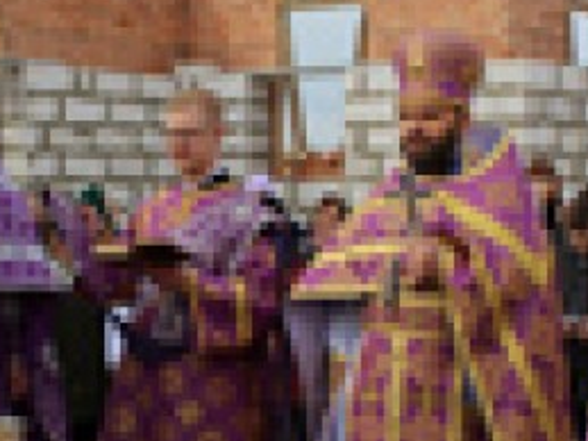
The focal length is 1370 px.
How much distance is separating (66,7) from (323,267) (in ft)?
40.5

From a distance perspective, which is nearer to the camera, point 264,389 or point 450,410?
point 450,410

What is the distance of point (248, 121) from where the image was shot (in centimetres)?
1814

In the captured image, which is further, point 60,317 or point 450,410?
point 60,317

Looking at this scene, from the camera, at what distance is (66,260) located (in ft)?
18.1

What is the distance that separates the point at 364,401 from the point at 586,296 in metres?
3.76

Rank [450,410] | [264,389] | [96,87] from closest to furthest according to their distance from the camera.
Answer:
[450,410] < [264,389] < [96,87]

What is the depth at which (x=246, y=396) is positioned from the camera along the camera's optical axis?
521cm

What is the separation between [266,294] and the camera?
5026 mm

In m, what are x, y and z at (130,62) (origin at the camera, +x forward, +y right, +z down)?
(17.43, -2.08, -2.01)

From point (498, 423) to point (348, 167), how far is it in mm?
13075

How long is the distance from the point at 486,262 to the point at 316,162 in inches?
540

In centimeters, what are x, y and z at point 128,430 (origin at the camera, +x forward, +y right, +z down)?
(524, -64, 81)

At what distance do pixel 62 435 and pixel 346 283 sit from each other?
4.11 feet

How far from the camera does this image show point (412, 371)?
4.42 m

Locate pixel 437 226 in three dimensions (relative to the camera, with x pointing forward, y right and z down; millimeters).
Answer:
(4370, 445, 19)

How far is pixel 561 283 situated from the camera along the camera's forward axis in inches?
319

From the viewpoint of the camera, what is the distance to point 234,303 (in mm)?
4994

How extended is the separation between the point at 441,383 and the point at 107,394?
1.66 metres

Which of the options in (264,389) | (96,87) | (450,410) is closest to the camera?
(450,410)

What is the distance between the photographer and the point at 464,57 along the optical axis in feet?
14.3

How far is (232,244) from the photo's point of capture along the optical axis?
5095 millimetres

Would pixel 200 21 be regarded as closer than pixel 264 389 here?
No
